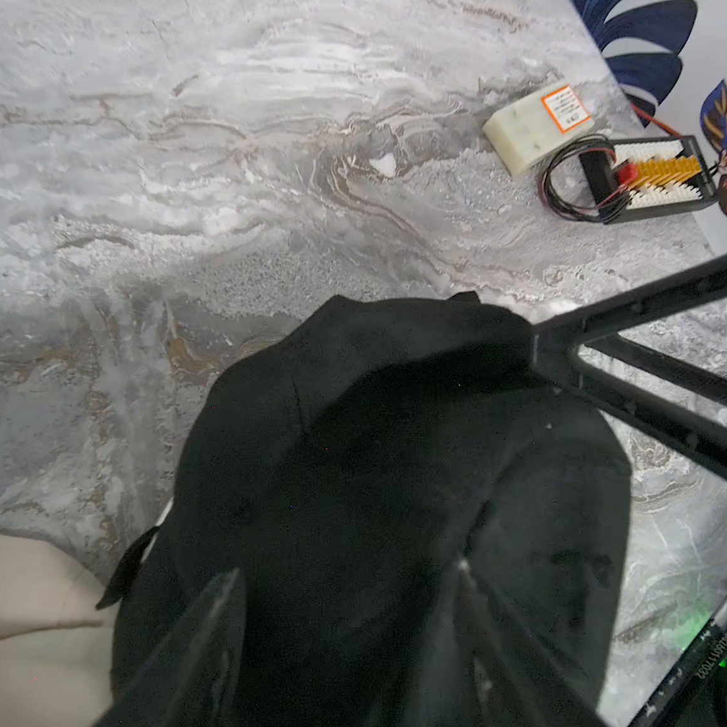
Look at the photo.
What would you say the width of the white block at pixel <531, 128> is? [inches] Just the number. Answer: 1.9
